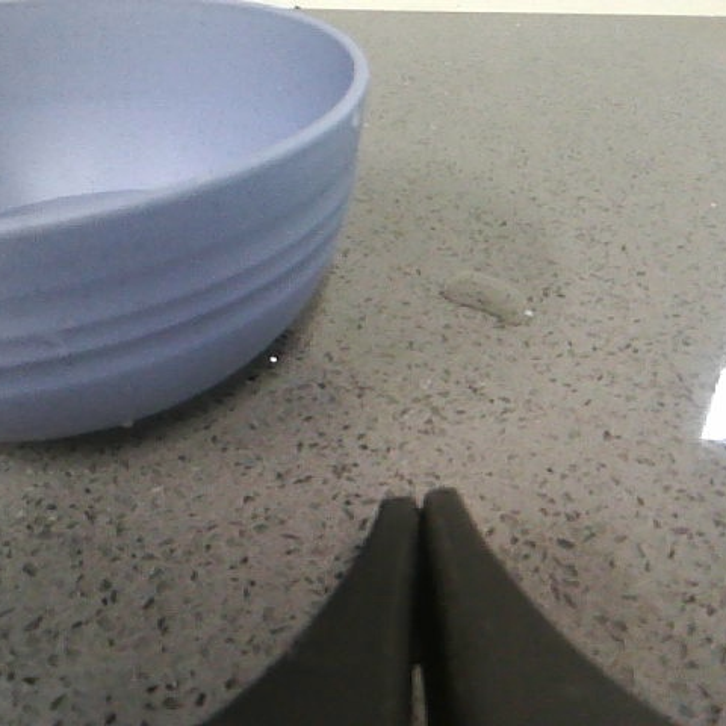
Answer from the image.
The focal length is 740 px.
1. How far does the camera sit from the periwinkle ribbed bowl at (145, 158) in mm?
About 244 millimetres.
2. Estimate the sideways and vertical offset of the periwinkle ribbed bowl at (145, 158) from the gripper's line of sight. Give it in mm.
Left: 90 millimetres, up: 43 millimetres.
